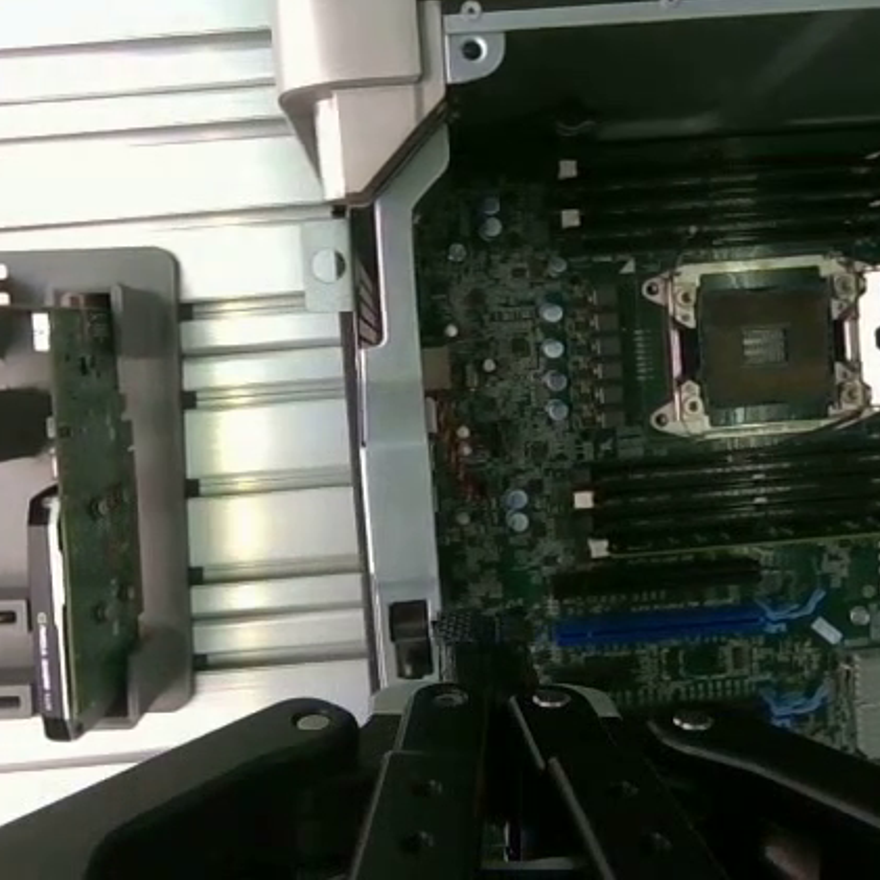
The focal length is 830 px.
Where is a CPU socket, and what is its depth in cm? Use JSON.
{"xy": [761, 331], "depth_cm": 35.2}
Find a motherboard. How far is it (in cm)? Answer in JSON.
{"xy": [757, 400], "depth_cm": 35.3}
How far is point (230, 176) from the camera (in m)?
0.366
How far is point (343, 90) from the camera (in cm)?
20.4
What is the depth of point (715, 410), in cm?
35.3
